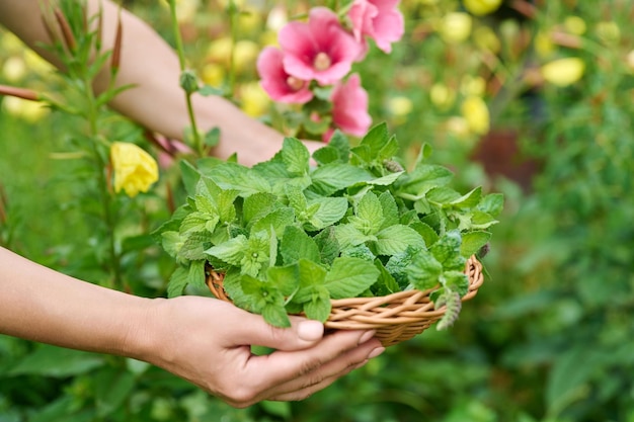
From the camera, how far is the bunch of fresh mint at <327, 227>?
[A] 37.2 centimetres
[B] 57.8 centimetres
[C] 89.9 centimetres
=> [C] 89.9 centimetres
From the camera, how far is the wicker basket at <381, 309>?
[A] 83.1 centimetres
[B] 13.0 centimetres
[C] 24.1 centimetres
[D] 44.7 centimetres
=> [A] 83.1 centimetres
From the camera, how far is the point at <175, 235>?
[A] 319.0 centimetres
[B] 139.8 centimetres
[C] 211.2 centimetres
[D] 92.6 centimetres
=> [D] 92.6 centimetres
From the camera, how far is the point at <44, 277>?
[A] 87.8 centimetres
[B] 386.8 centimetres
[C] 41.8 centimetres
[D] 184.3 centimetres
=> [A] 87.8 centimetres
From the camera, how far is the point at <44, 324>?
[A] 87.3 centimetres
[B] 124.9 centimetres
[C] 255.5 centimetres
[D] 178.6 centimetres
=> [A] 87.3 centimetres
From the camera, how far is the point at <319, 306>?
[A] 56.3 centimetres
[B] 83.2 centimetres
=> [B] 83.2 centimetres
